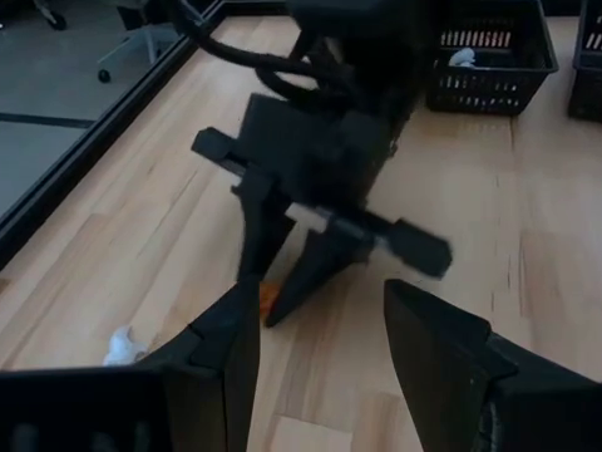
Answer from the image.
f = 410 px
between the spot at (93, 142) and the spot at (542, 192) which is further from camera
The spot at (93, 142).
Would you say the spot at (4, 39) is behind the spot at (271, 176), depth-wise, from the camera's view?
Yes.
Say which is nearer to the lens: the spot at (494, 112) or the spot at (65, 23).
The spot at (494, 112).
From the camera, how far is the spot at (83, 30)? [cm]
296.3 centimeters.
What's the as-the-crow-flies distance from the spot at (65, 23) to the spot at (271, 176)? [cm]
370.6 centimeters.
If you stretched a string from the spot at (83, 30) straight to the spot at (4, 39), how long would it be? [cm]
61.3 centimeters.
